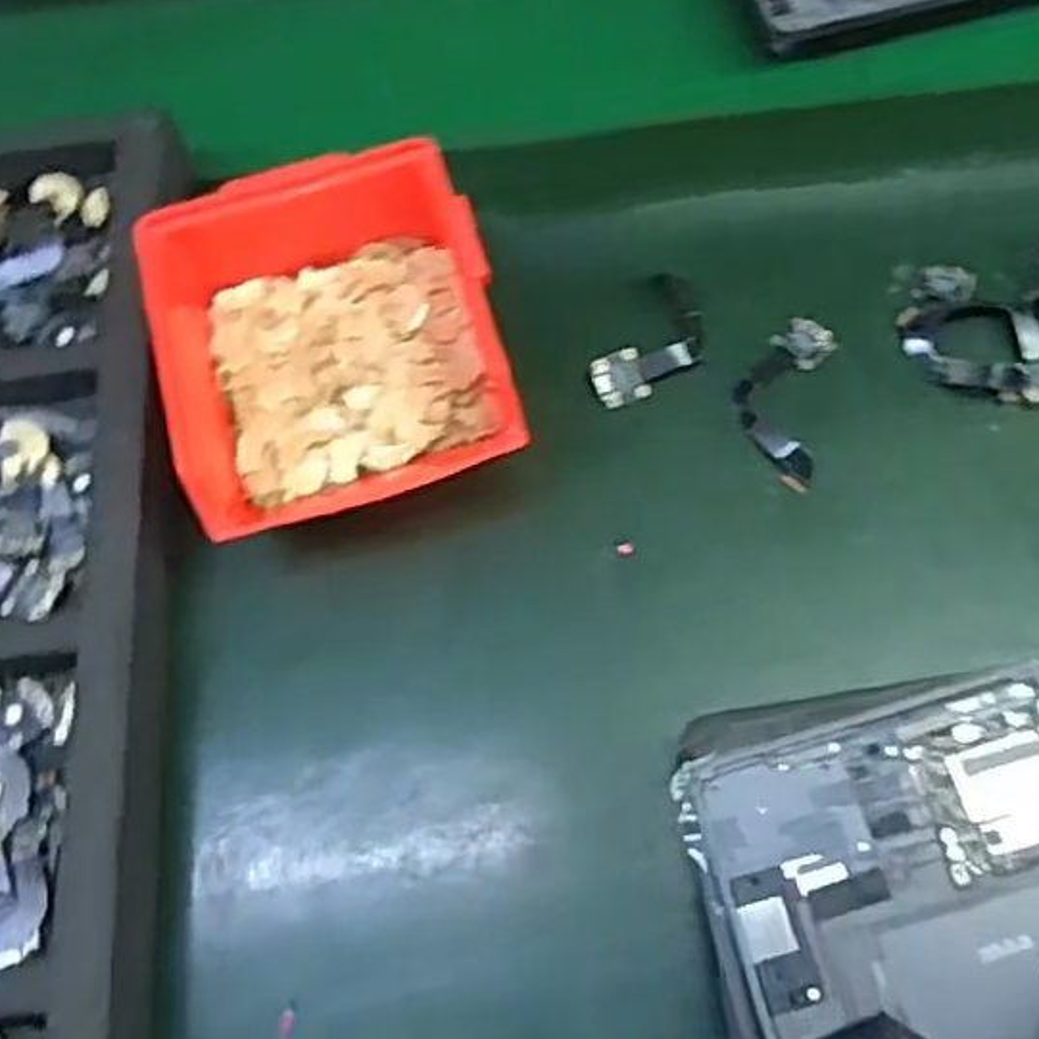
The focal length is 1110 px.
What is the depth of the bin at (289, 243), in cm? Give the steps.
Edges: (154, 365), (492, 281)
Physical span ≈ 13.8 cm
Span in pixels = √((492 - 154)² + (365 - 281)²) = 348 px
Distance from the camera = focal length × physical span / span in pixels = 1110 × 13.8 / 348 = 44.0 cm
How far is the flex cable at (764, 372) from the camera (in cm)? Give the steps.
Edges: (816, 321), (786, 486)
Physical span ≈ 6.9 cm
Span in pixels = √((816 - 786)² + (486 - 321)²) = 168 px
Distance from the camera = focal length × physical span / span in pixels = 1110 × 6.9 / 168 = 45.6 cm
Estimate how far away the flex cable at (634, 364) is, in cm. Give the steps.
Edges: (690, 289), (603, 408)
Physical span ≈ 6.2 cm
Span in pixels = √((690 - 603)² + (408 - 289)²) = 147 px
Distance from the camera = focal length × physical span / span in pixels = 1110 × 6.2 / 147 = 46.8 cm
